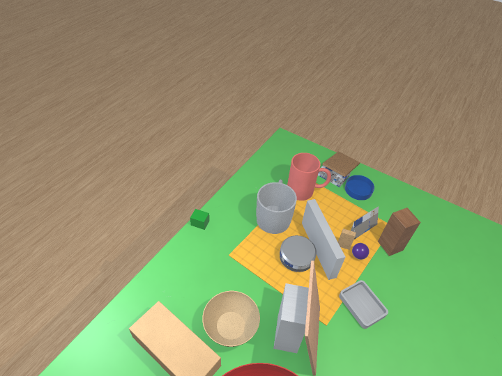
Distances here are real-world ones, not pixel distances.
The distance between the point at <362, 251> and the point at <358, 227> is 73 mm.
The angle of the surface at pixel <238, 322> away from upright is 90°.
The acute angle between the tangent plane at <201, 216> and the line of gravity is 89°.
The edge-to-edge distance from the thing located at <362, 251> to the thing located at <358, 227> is 30 mm.
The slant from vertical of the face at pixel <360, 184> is 90°.
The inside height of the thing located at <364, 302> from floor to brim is 11 mm.
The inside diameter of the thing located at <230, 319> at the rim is 113 mm.
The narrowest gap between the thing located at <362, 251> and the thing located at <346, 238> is 5 mm.
